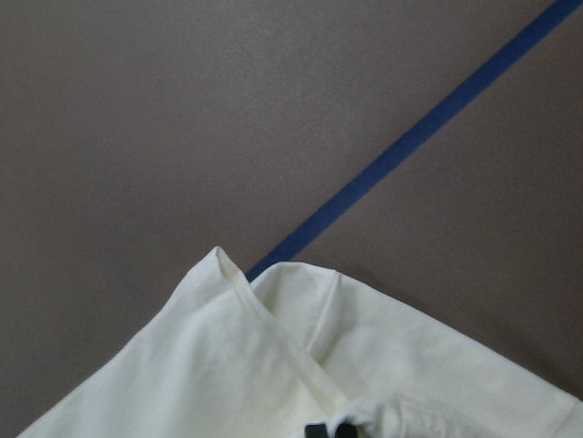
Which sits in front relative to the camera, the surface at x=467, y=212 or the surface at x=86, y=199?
the surface at x=467, y=212

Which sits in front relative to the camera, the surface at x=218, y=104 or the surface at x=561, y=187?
the surface at x=561, y=187

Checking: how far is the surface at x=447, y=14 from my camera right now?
22.5 centimetres

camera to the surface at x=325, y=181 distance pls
21.9 centimetres

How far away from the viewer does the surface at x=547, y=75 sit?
21.0 centimetres

